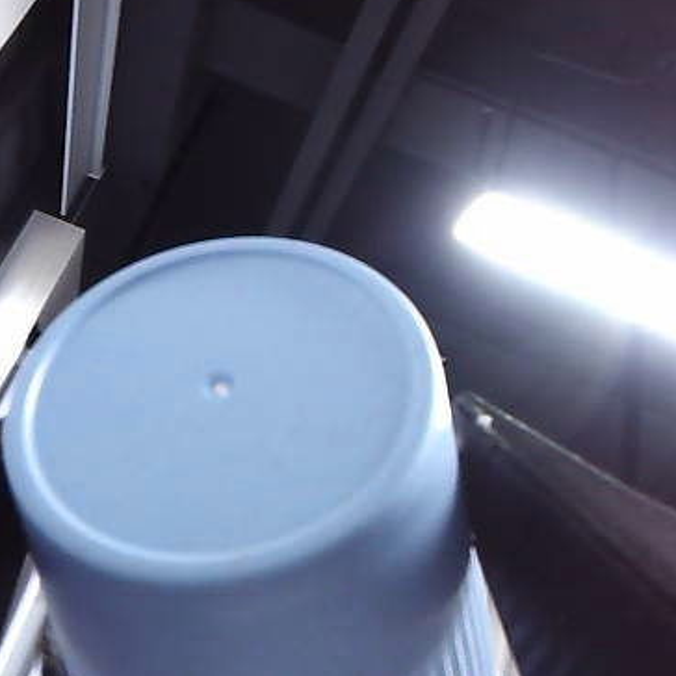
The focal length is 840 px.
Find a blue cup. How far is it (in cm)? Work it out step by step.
Pixel: (234, 442)
Endpoints: (6, 468), (457, 468)
Span in pixels = 457 − 6 = 451 px
Real span ≈ 5.4 cm
Depth = focal length × real span / span in pixels = 840 × 5.4 / 451 = 10.1 cm
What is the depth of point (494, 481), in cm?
11.4
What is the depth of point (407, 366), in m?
0.102
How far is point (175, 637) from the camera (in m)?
0.090
